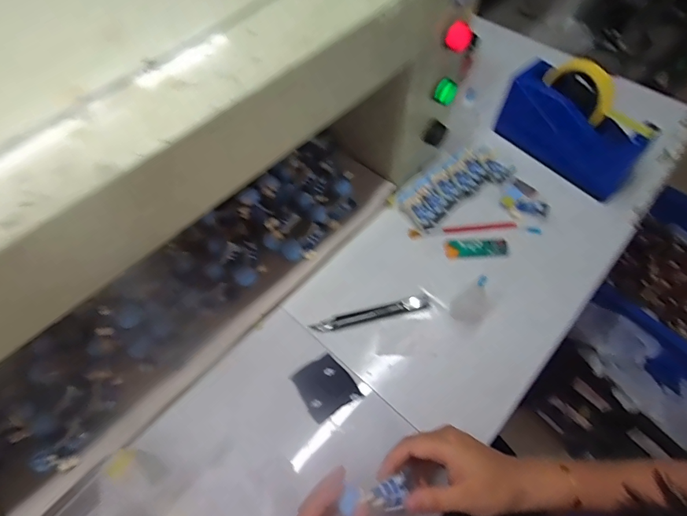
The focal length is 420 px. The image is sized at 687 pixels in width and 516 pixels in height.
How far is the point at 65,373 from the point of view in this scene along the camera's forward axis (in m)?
0.429

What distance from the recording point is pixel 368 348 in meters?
0.478

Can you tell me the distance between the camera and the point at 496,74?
2.545 feet

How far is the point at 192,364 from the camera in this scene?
1.520 feet

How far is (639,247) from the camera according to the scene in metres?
1.006

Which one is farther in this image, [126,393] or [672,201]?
[672,201]

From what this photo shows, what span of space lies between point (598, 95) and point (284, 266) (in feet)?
1.520

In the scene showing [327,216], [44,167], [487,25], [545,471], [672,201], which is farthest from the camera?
[672,201]

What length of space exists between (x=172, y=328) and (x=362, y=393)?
22.5 cm

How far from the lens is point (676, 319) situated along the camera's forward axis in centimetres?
89.4

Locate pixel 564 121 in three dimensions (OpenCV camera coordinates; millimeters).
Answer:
(304, -188, 575)

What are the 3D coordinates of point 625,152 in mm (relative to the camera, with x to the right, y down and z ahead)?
(360, -135, 533)

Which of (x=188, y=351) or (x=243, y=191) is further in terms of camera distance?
(x=243, y=191)

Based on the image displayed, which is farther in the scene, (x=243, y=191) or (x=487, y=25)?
(x=487, y=25)

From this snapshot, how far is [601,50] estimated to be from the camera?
2.747 ft

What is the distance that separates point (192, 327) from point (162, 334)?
32 mm

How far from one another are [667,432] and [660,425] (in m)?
0.016

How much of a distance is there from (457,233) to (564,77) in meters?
0.253

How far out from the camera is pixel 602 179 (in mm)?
570

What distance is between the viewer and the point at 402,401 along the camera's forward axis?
45.0 cm

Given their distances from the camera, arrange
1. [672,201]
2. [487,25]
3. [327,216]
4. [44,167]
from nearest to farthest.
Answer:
[44,167]
[327,216]
[487,25]
[672,201]

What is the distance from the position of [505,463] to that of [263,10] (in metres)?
0.426

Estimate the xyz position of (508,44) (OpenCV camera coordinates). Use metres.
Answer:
(0.323, -0.419, 0.817)
